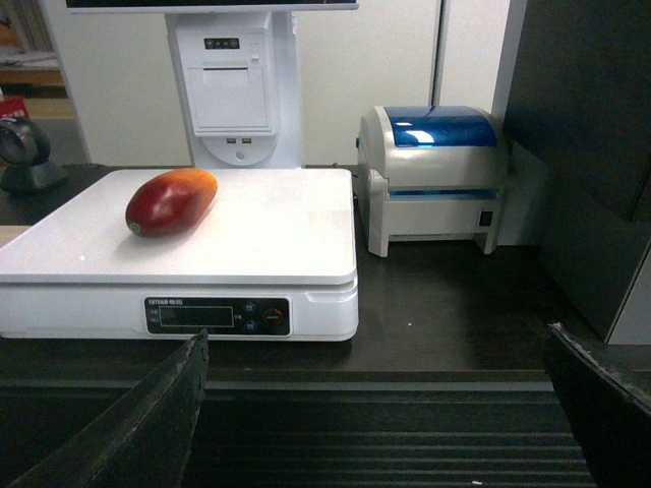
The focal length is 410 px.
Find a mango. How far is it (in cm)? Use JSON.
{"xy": [170, 202], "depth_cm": 39.0}
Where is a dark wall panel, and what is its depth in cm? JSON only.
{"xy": [591, 153], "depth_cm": 32.4}
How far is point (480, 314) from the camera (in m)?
0.449
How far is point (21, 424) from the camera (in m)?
0.411
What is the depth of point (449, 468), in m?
0.444
